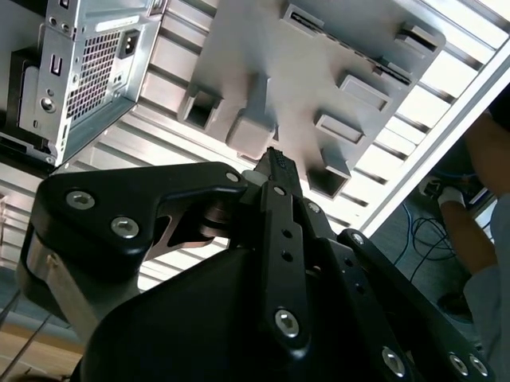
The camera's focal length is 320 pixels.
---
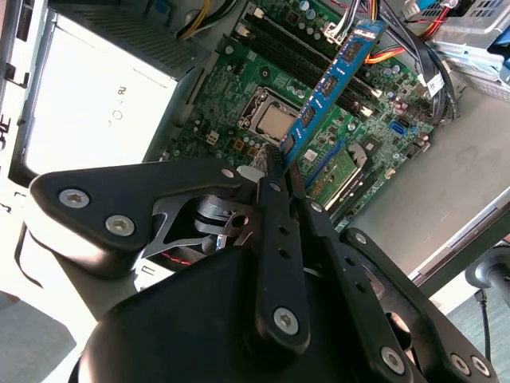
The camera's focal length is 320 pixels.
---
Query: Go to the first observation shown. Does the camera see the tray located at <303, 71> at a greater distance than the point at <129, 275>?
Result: yes
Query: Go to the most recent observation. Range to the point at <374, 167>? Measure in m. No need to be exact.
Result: Approximately 0.38 m.
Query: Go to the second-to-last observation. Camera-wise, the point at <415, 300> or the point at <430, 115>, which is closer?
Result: The nearer one is the point at <415, 300>.
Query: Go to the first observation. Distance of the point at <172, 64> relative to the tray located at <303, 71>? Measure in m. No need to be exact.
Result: 0.14 m
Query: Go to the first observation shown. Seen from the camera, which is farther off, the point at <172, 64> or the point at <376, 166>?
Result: The point at <376, 166> lies farther out.
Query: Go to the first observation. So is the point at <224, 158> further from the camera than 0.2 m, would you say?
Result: yes
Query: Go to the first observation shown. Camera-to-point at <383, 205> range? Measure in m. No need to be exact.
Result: About 0.42 m from the camera.
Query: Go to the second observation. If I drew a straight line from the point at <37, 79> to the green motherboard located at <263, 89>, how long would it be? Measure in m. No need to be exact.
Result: Approximately 0.20 m.
